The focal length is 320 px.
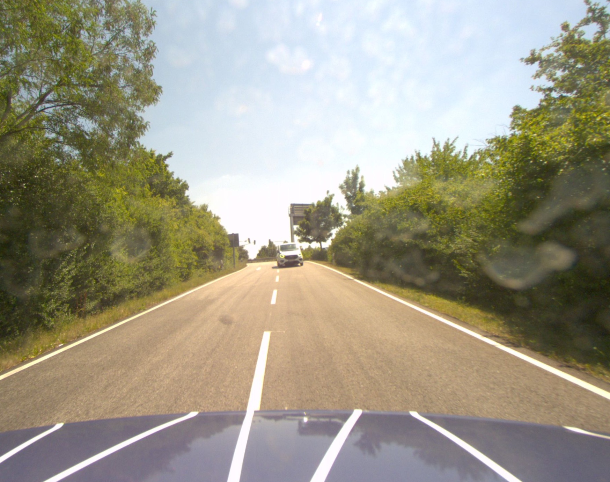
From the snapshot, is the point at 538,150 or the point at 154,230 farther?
the point at 154,230

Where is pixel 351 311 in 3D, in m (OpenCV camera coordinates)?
(1.08, 1.76, 8.24)

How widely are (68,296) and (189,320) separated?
3081 mm

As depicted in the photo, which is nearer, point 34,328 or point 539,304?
point 34,328

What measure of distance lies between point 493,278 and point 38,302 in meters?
11.2

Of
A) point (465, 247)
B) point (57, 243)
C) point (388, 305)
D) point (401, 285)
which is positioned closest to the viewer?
point (57, 243)

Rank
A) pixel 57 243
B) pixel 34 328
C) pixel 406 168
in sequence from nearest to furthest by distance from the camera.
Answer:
pixel 34 328, pixel 57 243, pixel 406 168

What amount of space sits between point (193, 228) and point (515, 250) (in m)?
20.0

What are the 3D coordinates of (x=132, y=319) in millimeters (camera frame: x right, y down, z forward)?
(-4599, 2061, 7689)

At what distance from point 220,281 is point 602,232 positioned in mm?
14725

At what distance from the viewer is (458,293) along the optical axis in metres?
9.61

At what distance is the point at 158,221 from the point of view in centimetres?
1214

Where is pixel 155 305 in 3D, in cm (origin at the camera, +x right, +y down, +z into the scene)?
(-487, 208, 952)

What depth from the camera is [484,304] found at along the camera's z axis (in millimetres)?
9247

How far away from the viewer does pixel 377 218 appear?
15806 mm

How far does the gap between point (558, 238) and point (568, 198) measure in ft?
2.22

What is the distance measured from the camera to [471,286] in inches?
411

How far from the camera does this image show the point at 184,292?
12.2 metres

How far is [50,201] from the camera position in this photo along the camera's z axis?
6698mm

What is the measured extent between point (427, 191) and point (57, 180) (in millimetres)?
12292

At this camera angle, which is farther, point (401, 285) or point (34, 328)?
point (401, 285)

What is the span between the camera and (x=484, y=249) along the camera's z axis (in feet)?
30.0

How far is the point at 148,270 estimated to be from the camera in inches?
433
